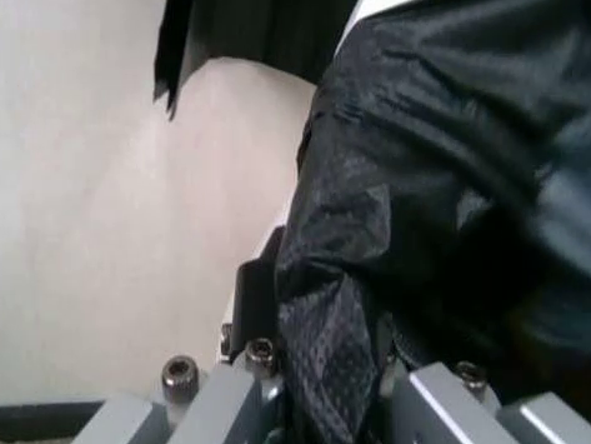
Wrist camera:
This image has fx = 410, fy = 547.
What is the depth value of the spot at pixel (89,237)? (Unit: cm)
About 36.3 centimeters.
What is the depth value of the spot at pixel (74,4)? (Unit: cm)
About 26.9 centimeters.
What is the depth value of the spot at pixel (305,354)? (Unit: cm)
About 9.3 centimeters.
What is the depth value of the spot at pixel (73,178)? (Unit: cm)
About 33.1 centimeters.
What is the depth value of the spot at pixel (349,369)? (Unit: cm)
About 9.0 centimeters.
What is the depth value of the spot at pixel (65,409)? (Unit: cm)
About 46.4 centimeters.
